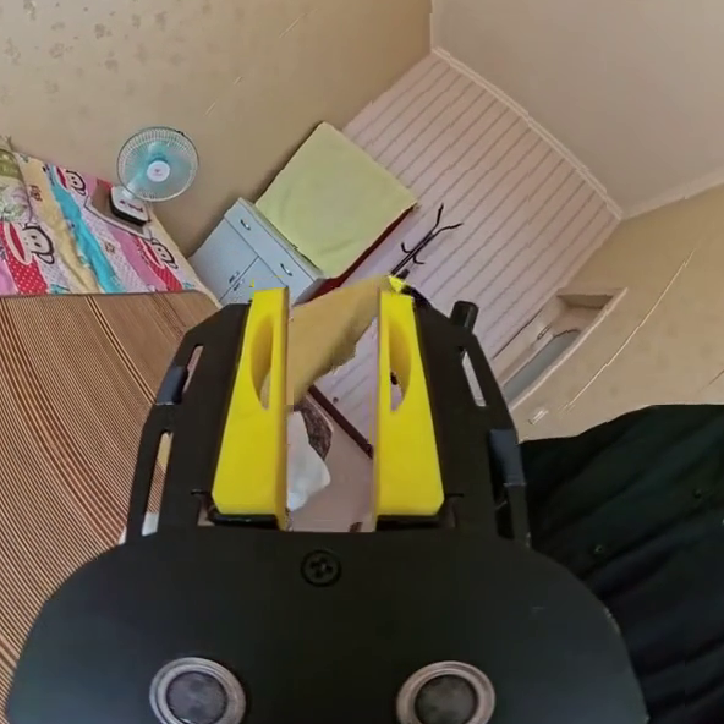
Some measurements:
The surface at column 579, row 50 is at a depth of 1.2 m.
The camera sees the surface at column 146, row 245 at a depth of 1.2 m.
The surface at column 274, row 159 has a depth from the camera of 2.0 m.
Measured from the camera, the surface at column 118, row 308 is 0.8 m away.
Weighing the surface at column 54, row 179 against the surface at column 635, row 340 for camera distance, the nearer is the surface at column 54, row 179.
